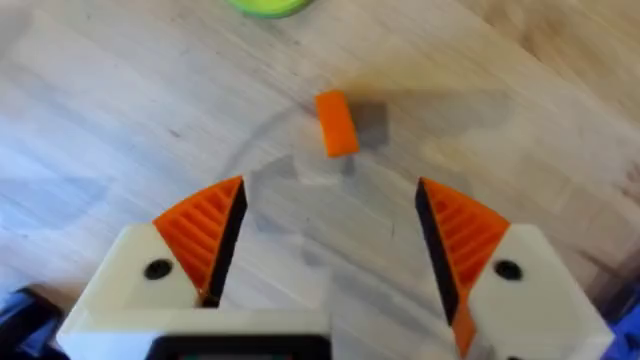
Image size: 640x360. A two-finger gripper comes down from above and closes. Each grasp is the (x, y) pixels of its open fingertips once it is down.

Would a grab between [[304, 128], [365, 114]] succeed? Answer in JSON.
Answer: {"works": true}

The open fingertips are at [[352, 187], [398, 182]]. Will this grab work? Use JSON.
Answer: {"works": false, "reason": "misses"}

